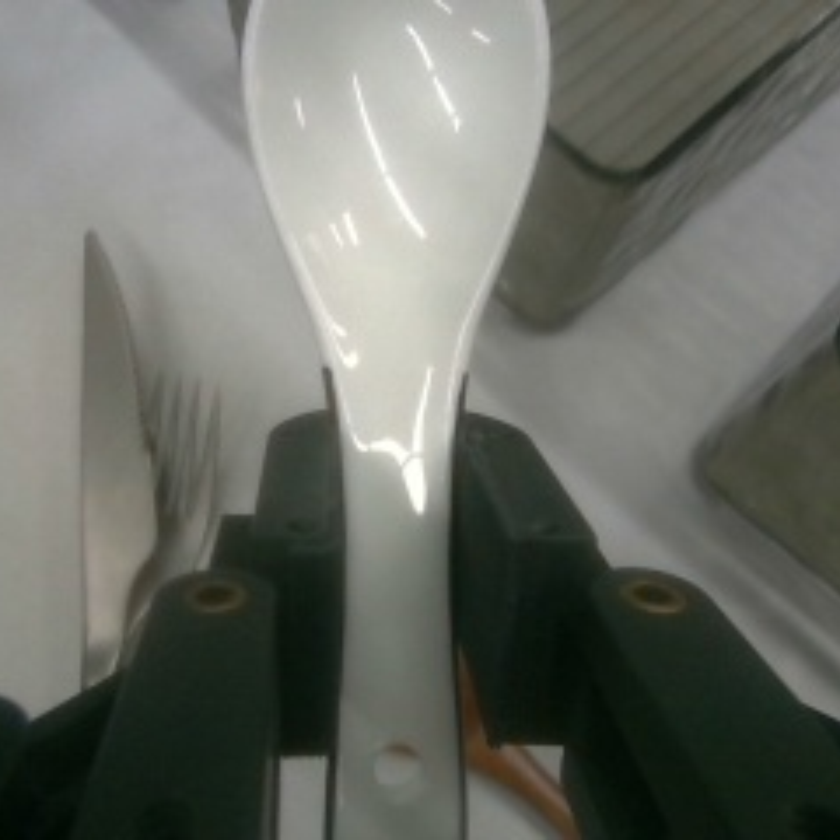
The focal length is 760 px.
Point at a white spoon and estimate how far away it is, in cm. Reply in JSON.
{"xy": [393, 85], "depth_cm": 8.4}
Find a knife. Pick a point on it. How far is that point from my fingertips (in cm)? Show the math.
Where the fingertips would meet: at (384, 465), depth ≈ 11.2 cm
Knife: at (117, 470), depth ≈ 20.3 cm
Forward = object depth − fingertip depth = 20.3 − 11.2 = 9.1 cm
Right of the fingertips ≈ -6.4 cm
Down from the fingertips ≈ 0.7 cm
Total distance = √(forward² + right² + down²) = √(9.1² + (-6.4)² + 0.7²) = 11.1 cm
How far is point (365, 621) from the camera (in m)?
0.087
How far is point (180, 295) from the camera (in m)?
0.239
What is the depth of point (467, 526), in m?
0.085
